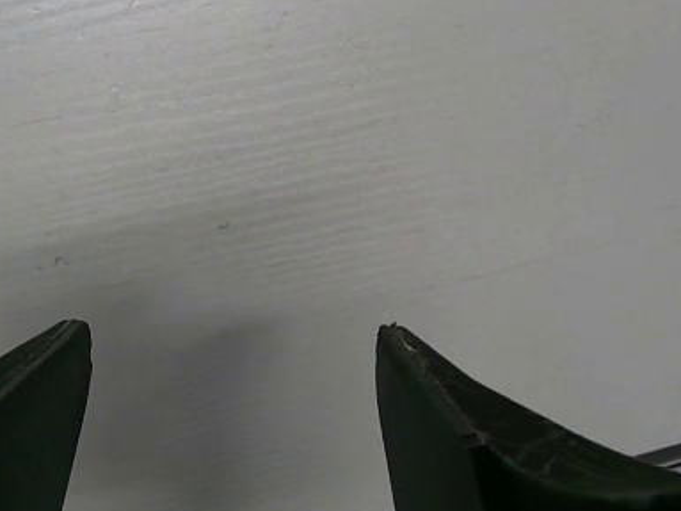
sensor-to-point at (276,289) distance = 9.4 inches
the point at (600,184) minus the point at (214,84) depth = 1.7 inches
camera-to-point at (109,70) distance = 8.2 inches
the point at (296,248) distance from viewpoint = 9.3 inches
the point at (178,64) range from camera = 8.4 inches
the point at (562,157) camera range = 10.0 inches
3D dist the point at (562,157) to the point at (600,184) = 0.7 inches
